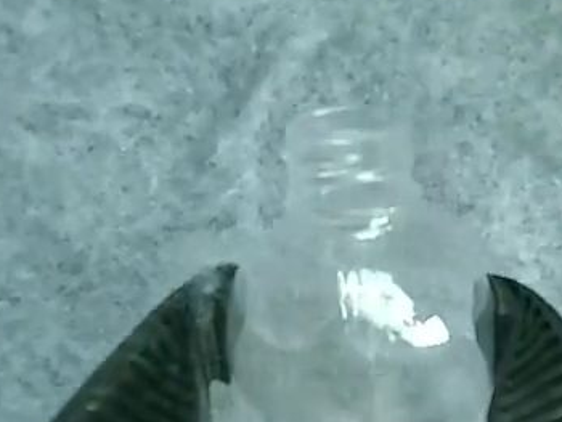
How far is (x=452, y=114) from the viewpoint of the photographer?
0.475ft

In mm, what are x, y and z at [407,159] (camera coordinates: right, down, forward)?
(25, -10, 145)

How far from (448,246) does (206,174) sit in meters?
0.051

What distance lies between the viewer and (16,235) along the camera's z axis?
0.153 m

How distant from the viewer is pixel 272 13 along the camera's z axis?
145 mm

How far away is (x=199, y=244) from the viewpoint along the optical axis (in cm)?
15.0

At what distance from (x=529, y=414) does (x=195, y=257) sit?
0.079 metres

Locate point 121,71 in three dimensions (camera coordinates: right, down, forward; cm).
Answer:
(-3.2, -2.8, 14.9)

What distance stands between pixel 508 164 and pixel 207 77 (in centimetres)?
6.4

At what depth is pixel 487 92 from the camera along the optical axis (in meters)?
0.144

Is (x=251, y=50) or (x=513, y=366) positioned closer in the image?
(x=513, y=366)

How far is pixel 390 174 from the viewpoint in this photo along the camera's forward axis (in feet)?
0.464

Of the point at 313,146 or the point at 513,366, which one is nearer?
the point at 513,366

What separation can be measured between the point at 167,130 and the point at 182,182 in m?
0.011

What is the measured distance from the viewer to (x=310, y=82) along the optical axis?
0.146 m

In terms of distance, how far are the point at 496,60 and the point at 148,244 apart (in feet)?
0.263

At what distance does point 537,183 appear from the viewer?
14.5 cm

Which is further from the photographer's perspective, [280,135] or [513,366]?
[280,135]

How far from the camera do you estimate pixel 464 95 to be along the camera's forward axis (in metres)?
0.144

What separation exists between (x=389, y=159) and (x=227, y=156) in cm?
3.3

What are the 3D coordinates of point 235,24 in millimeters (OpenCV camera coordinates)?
(-9, -38, 146)
